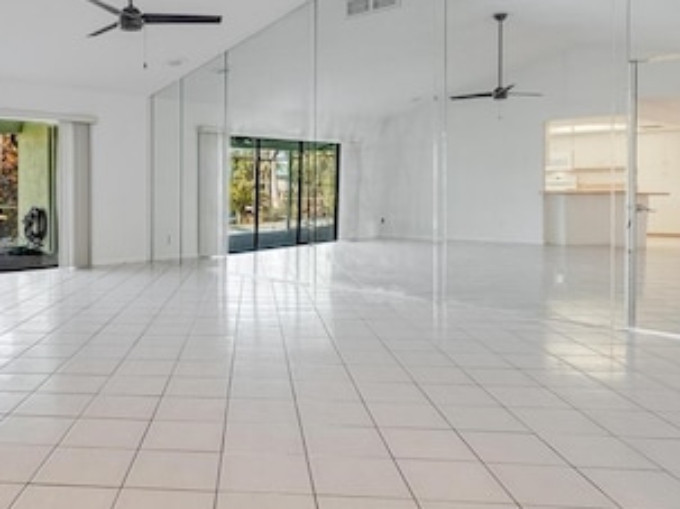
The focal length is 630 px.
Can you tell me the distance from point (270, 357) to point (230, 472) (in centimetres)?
191

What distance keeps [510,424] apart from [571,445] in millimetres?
312

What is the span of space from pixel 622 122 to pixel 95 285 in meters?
5.93

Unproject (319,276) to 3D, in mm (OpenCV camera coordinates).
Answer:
(-327, 265, 8346)

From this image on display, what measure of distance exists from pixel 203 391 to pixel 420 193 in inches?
190

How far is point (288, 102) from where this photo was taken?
890 centimetres

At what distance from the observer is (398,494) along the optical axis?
9.10ft

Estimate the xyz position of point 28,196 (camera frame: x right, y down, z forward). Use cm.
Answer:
(-582, -106, 1083)

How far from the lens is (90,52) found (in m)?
7.38

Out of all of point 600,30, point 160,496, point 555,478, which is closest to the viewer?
point 160,496

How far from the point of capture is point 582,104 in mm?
7166

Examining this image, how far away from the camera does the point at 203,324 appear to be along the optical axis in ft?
18.6

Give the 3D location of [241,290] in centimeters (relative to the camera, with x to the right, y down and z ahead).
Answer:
(-124, 42, 761)

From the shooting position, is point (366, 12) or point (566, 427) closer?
point (566, 427)

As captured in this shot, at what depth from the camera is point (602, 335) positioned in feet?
19.7

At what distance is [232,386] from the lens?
13.0ft

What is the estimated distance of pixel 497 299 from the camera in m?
7.20

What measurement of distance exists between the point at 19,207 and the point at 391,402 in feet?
31.9

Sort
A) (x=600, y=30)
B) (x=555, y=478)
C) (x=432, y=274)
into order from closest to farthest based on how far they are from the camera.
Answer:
(x=555, y=478) → (x=600, y=30) → (x=432, y=274)

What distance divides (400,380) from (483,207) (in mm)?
5008

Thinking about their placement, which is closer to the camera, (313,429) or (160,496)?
(160,496)

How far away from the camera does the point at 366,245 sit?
909 centimetres

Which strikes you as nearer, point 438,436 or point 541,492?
point 541,492
